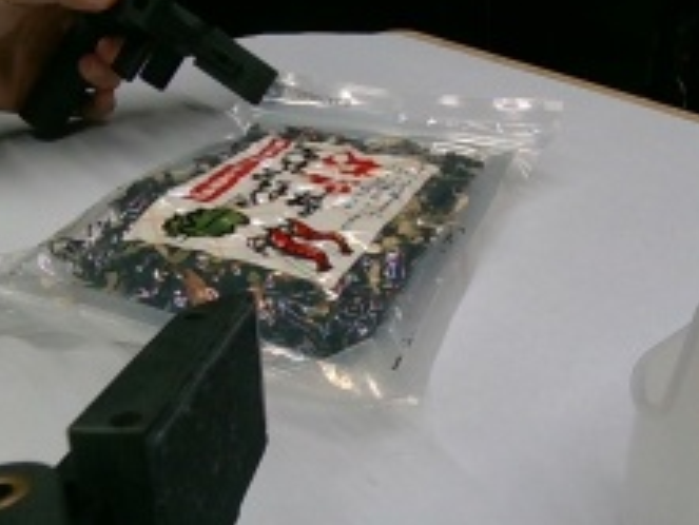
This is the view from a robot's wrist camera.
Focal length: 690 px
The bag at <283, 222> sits 29.8cm from the camera.
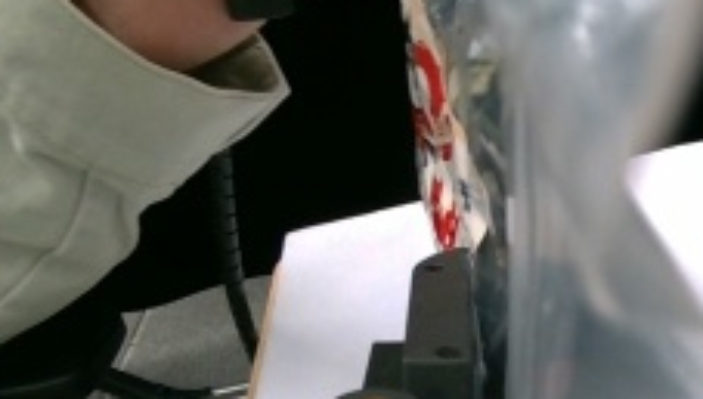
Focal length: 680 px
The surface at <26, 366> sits 41.8cm from the camera.
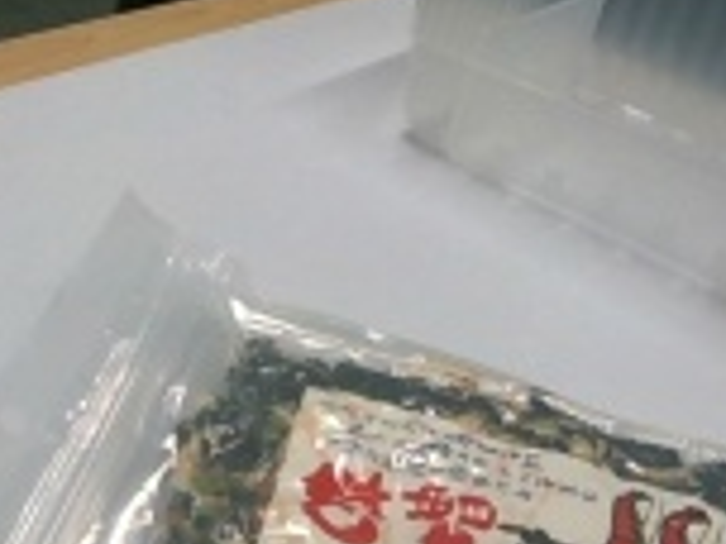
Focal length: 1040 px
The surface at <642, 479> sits 30.1cm from the camera.
